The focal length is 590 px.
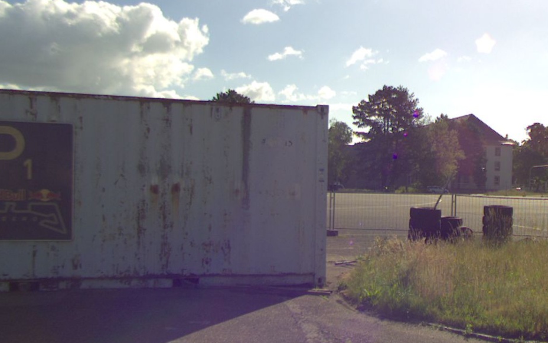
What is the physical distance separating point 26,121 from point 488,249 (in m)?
7.81

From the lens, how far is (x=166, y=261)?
845 centimetres

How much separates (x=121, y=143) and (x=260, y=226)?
7.12ft

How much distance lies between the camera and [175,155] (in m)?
8.54

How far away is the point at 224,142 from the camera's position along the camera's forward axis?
28.2 ft

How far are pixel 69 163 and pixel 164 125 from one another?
130 centimetres

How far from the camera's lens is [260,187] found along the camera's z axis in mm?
8657

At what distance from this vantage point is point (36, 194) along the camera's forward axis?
326 inches

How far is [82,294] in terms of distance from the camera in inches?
308

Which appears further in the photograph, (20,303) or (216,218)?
(216,218)

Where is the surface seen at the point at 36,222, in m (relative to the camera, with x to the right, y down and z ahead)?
(-3.07, 0.66, 8.28)

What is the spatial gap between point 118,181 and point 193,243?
129cm

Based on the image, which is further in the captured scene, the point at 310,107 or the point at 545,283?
the point at 310,107

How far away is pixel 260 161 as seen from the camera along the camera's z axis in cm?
865

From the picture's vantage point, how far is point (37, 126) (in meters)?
8.29

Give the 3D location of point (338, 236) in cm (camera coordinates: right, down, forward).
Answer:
(174, 167, 1567)

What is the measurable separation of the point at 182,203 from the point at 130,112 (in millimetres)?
1383

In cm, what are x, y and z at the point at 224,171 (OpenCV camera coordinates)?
(-67, 1, 857)

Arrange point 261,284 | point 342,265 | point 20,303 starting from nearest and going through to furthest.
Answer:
1. point 20,303
2. point 261,284
3. point 342,265

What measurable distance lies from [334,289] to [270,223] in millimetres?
1303

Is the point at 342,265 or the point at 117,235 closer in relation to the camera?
the point at 117,235

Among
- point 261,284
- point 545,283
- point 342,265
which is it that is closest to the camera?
point 545,283

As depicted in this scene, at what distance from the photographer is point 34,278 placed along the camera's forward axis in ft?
27.4
